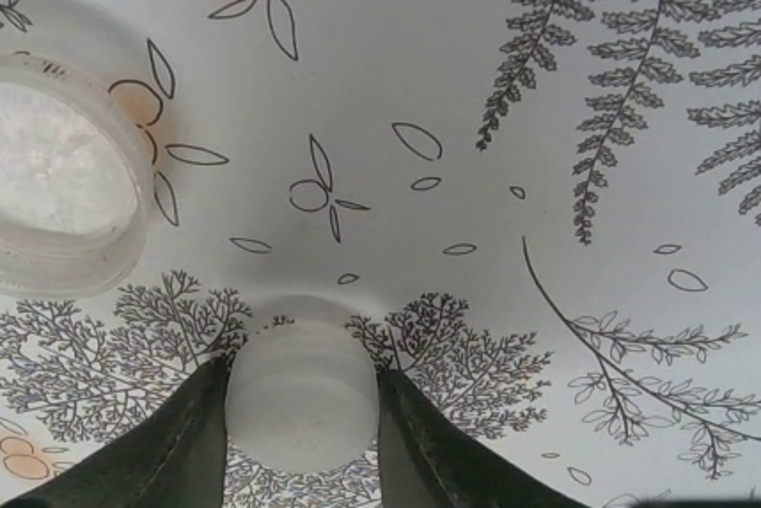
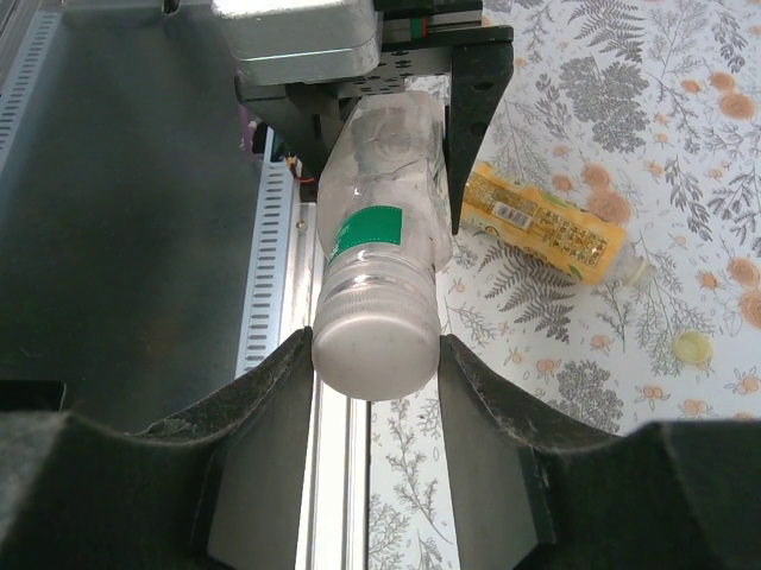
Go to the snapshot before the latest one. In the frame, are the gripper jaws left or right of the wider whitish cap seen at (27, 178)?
right

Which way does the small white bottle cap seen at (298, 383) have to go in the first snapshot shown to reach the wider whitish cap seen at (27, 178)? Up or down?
up

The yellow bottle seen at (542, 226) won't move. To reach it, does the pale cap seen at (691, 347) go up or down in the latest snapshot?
up

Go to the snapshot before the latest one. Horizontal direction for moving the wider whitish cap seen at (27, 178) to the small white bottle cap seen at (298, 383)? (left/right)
right

